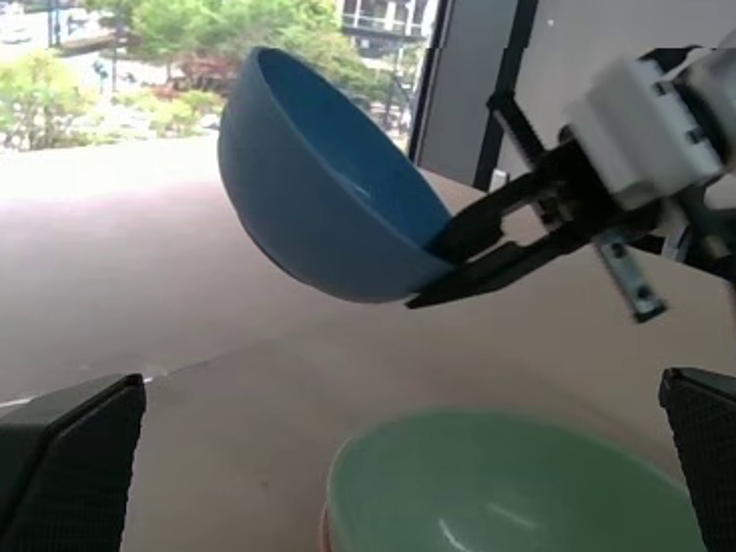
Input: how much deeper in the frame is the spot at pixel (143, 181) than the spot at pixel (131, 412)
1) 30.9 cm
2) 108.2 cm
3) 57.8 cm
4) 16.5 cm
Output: 3) 57.8 cm
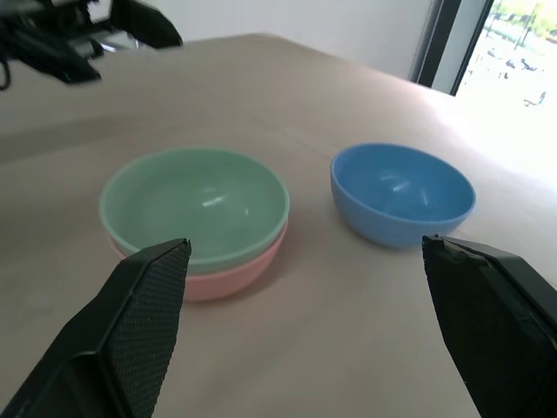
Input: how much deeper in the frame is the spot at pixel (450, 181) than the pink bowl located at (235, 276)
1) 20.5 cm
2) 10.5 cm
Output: 2) 10.5 cm
